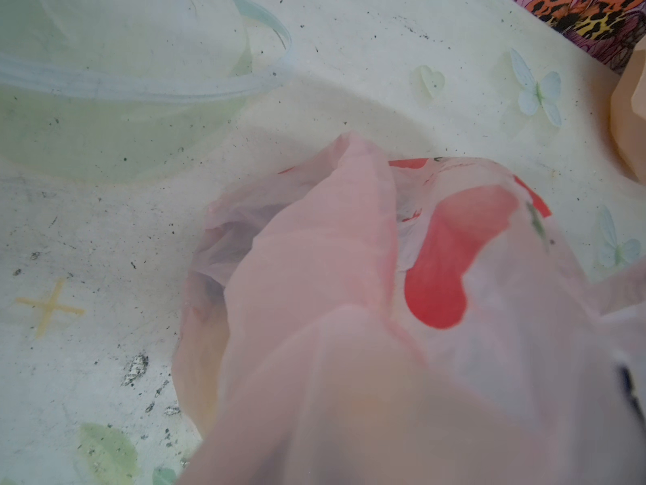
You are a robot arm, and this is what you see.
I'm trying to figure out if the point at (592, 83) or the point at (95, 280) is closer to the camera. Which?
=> the point at (95, 280)
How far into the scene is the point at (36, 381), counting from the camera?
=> about 144mm
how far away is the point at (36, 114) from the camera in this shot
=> about 154mm
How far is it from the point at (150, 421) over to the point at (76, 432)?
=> about 38mm
